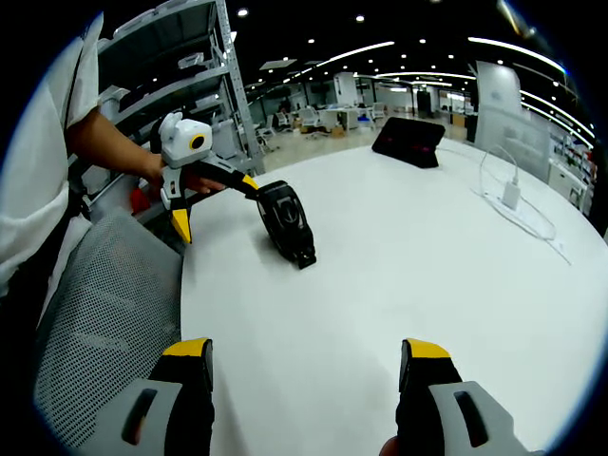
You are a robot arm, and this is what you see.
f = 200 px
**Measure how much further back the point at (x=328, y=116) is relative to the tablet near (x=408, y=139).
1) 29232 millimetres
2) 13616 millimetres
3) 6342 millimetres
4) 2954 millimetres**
4)

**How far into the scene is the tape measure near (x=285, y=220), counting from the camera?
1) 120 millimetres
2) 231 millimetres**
2)

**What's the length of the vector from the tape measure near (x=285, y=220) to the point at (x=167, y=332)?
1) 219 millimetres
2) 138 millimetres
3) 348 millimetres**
1)

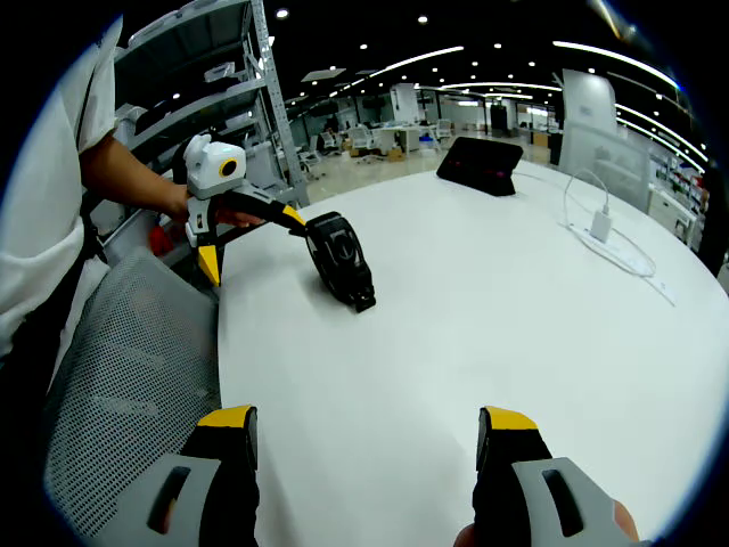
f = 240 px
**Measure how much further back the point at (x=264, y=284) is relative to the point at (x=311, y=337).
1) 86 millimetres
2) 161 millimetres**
1)

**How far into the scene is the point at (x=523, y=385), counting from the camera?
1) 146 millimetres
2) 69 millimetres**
1)

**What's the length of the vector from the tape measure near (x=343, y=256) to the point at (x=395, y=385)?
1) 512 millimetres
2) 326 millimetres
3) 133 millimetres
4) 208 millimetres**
3)

